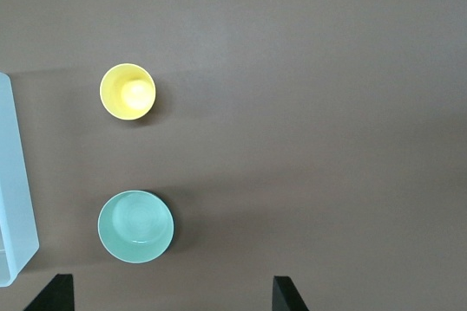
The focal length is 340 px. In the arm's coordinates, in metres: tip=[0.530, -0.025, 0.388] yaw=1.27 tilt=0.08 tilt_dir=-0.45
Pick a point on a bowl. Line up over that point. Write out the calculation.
Bowl: pixel (134, 224)
Spot straight below the gripper: (193, 151)
Error right in the picture ≈ -0.102 m
Error up in the picture ≈ -0.126 m
Picture right, in the arm's axes = (cos(yaw), sin(yaw)) = (cos(1.27), sin(1.27)) = (0.296, 0.955)
Picture up, in the arm's axes = (-sin(yaw), cos(yaw)) = (-0.955, 0.296)
Move = error right × picture right + error up × picture up = -0.102 × (0.296, 0.955) + (-0.126) × (-0.955, 0.296) = (0.090, -0.135) m
New position = tip + move = (0.530, -0.025) + (0.090, -0.135) = (0.620, -0.160) m
Length of the move = √(0.090² + (-0.135)²) = 0.162 m
Lined up before moving (within 0.02 m)? 0.162 ≥ 0.02, so no
